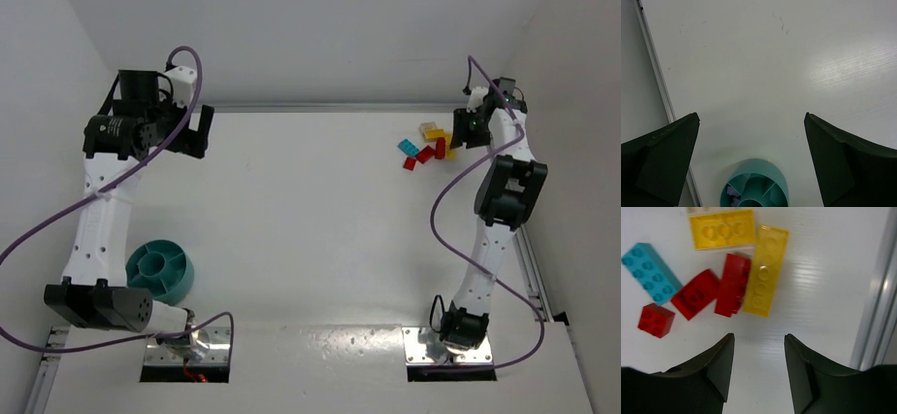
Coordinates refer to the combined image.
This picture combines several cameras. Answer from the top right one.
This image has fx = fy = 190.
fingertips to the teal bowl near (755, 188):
31.2 cm.
